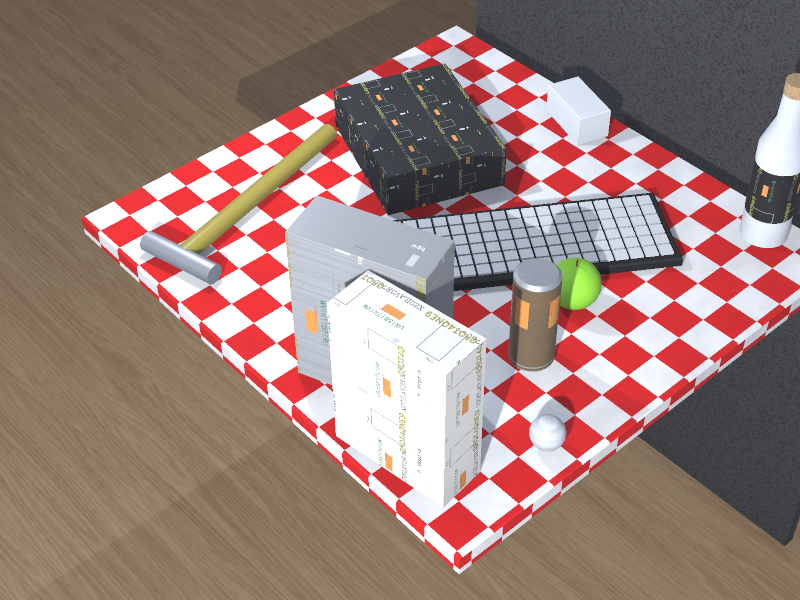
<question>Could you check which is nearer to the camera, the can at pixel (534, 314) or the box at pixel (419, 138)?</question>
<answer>The can</answer>
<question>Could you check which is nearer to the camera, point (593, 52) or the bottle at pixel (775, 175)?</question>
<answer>The bottle at pixel (775, 175)</answer>
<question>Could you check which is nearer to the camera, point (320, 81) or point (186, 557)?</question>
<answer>Point (186, 557)</answer>
